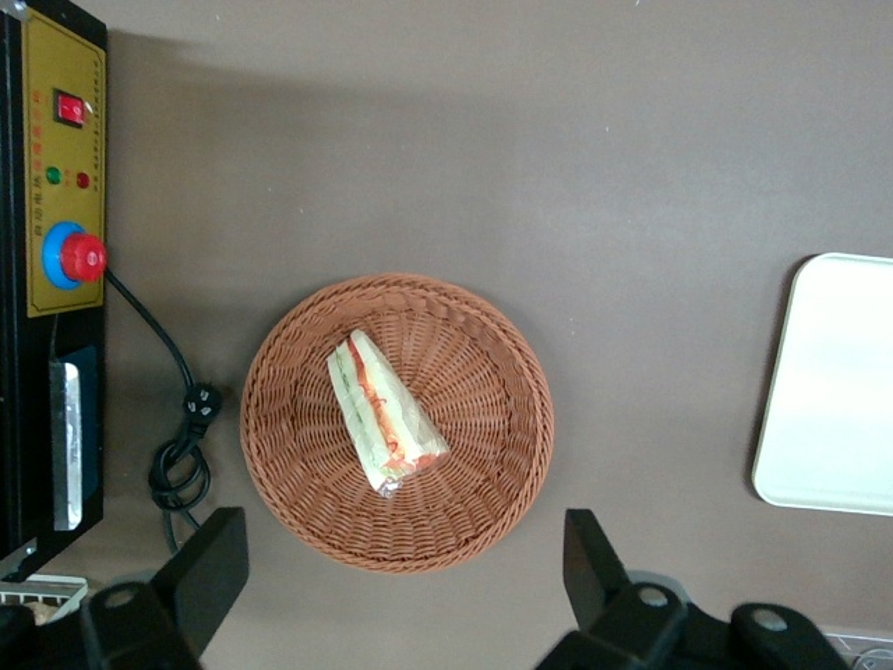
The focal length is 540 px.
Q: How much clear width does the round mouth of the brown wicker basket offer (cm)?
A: Around 27.7 cm.
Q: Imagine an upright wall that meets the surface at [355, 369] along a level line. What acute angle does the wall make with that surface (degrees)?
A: Around 41°.
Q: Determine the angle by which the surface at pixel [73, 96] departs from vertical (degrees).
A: Around 5°.
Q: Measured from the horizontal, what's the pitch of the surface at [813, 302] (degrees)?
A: Around 0°.
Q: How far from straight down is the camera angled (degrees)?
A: Around 9°.
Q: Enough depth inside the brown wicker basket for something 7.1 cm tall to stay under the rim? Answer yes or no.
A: No.
